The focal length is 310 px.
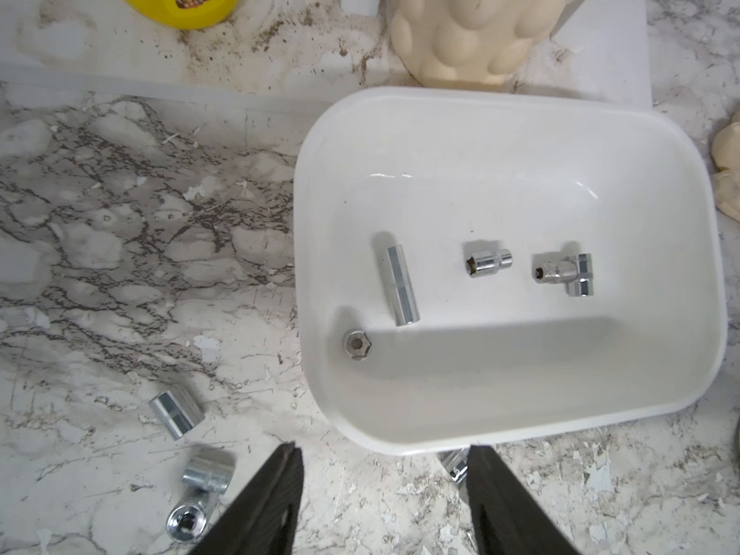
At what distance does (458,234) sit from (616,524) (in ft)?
0.779

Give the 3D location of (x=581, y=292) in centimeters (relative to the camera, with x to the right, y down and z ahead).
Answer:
(15.4, 1.0, 21.9)

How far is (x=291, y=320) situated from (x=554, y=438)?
0.206 metres

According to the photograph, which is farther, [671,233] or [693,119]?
[693,119]

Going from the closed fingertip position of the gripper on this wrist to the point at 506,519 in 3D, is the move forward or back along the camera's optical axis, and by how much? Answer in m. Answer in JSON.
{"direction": "back", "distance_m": 0.030}

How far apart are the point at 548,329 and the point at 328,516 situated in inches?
7.55

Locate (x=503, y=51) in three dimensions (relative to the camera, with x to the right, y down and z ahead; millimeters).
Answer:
(74, -116, 169)

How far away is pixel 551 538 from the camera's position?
5.8 cm

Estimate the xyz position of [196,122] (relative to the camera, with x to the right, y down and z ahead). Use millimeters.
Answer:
(-108, -91, 202)

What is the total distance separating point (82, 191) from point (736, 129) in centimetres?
49.6

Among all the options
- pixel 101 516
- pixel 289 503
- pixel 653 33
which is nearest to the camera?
pixel 289 503

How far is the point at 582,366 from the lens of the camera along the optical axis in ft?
0.726

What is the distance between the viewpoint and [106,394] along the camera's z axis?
0.183m

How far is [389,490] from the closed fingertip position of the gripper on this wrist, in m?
0.134

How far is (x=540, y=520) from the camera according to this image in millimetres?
62

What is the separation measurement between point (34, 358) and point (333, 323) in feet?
0.540

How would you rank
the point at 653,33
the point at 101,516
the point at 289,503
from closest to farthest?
the point at 289,503
the point at 101,516
the point at 653,33

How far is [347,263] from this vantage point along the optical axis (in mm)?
206

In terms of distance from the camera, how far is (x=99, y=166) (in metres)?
0.192

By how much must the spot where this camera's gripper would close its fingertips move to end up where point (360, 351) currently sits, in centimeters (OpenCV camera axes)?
(-1.0, -0.6, 10.9)

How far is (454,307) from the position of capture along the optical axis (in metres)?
0.215

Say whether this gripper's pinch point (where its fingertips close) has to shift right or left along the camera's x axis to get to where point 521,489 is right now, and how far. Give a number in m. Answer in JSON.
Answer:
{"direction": "right", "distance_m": 0.032}

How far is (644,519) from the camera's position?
0.227 metres

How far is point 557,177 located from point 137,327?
0.965 feet

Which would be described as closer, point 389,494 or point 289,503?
point 289,503

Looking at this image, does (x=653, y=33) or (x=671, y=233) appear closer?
(x=671, y=233)

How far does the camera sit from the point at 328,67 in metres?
0.202
